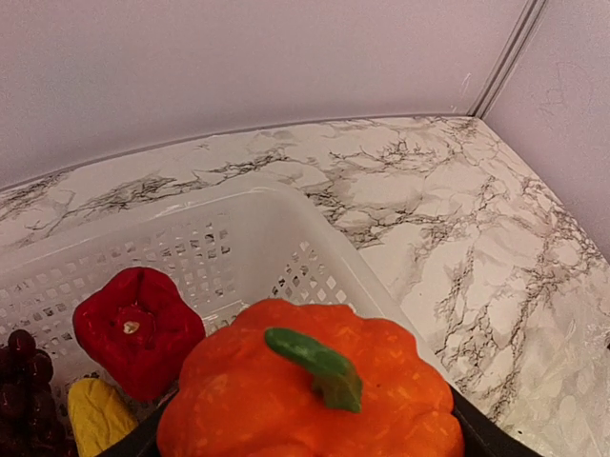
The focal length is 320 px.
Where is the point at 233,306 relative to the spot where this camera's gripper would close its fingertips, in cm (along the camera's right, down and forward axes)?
(-6.8, 0.8, 17.2)

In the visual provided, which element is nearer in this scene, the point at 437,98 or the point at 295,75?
the point at 295,75

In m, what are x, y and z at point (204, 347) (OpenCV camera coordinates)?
(-0.026, 0.027, 0.072)

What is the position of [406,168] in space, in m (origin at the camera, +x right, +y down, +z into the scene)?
(0.137, -0.095, 0.443)

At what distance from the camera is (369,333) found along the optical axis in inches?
2.93

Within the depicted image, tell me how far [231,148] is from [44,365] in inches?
12.51

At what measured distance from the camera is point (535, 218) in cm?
46.0

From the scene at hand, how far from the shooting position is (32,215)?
0.263 metres

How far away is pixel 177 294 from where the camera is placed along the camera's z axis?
6.96 inches

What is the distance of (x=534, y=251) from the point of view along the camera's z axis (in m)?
0.405

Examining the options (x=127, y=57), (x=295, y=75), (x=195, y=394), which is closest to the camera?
(x=195, y=394)

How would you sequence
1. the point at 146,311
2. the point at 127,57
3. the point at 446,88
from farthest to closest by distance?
the point at 446,88 > the point at 127,57 > the point at 146,311

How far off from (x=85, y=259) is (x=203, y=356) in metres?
0.155

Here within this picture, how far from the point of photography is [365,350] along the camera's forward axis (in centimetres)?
7.0

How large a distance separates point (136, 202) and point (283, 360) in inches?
12.13

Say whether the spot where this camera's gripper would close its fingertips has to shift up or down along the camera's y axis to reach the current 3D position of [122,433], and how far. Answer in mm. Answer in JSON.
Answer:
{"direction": "down", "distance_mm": 63}

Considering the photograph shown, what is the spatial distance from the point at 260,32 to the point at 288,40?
4.1cm

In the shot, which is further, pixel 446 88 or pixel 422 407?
pixel 446 88

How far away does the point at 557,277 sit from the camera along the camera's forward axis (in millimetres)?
383

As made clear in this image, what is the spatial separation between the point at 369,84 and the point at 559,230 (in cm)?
42.7

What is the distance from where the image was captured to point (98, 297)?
0.490 ft

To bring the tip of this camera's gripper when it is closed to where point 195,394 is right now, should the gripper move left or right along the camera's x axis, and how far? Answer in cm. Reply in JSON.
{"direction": "left", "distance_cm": 2.5}

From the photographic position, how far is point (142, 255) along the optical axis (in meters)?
0.193

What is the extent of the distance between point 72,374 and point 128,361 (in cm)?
11.7

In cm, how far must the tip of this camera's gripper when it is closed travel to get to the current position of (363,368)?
3.7

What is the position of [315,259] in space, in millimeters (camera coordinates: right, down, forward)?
(2, 15, 196)

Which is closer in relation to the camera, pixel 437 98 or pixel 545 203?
pixel 545 203
